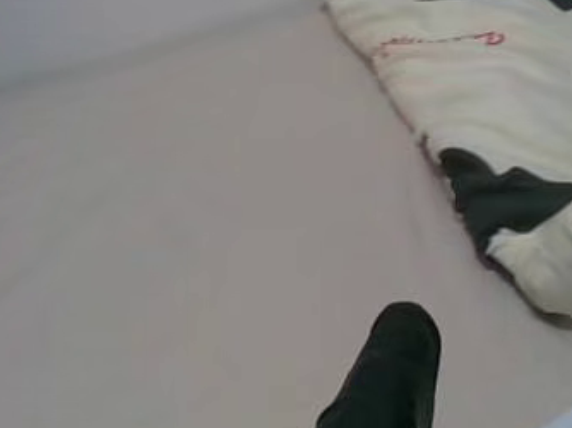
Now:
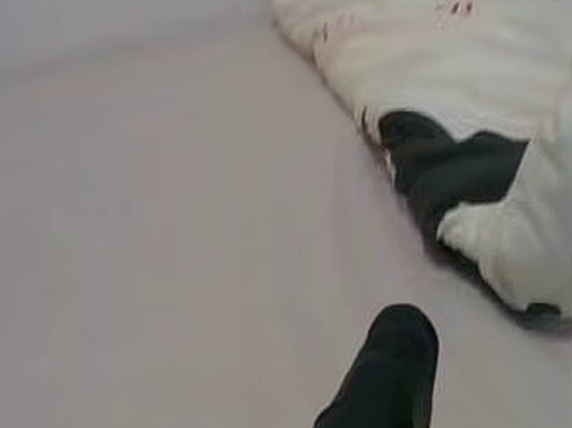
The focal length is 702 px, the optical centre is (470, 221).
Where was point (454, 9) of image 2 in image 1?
[489, 39]
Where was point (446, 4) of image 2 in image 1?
[482, 33]
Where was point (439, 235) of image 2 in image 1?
[487, 253]
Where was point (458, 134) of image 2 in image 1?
[498, 169]
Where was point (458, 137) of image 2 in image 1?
[498, 172]
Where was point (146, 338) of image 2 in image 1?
[296, 317]
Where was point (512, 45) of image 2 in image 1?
[535, 83]
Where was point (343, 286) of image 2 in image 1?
[422, 283]
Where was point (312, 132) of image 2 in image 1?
[381, 141]
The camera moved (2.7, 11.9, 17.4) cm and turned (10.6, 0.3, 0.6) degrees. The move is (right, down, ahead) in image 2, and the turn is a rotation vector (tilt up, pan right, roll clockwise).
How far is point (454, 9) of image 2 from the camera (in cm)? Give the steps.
Same point in image 1: (489, 39)
Lens distortion: small
With the camera's turn undone = (489, 39) rotated by (-10.6, -0.3, -0.6) degrees = (484, 173)
Parallax in y = 173 - 9 = 164 px
Pixels from centre = 173 - 221 = -48 px
Depth = (focal length * move down - pixels from centre * move ahead) / parallax = (702 * 11.9 - (-48) * 17.4) / 164 = (8353.8 - (-835.2)) / 164 = 9189 / 164 = 56.0 cm
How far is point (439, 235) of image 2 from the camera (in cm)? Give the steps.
Same point in image 1: (487, 253)
Lens distortion: small
With the camera's turn undone = (487, 253) rotated by (-10.6, -0.3, -0.6) degrees = (485, 386)
Parallax in y = 386 - 235 = 151 px
Pixels from centre = 386 - 221 = 165 px
Depth = (focal length * move down - pixels from centre * move ahead) / parallax = (702 * 11.9 - 165 * 17.4) / 151 = (8353.8 - 2871) / 151 = 5482.8 / 151 = 36.3 cm
